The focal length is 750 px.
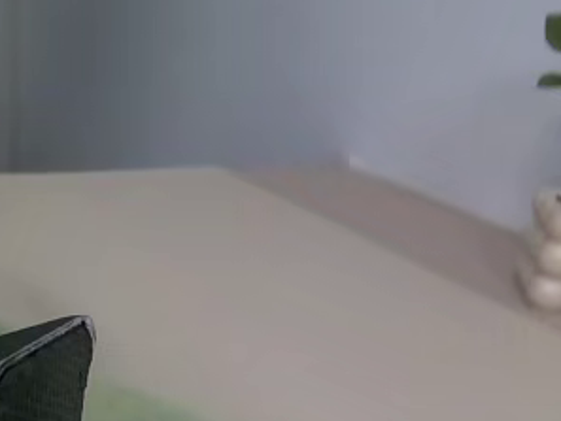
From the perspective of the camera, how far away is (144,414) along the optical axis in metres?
0.34

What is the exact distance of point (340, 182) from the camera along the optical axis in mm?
846

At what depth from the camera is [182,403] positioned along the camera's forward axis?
358mm

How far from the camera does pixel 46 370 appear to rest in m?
0.08

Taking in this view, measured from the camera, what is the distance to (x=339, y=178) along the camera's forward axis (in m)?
0.86

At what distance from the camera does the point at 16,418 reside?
0.07 metres
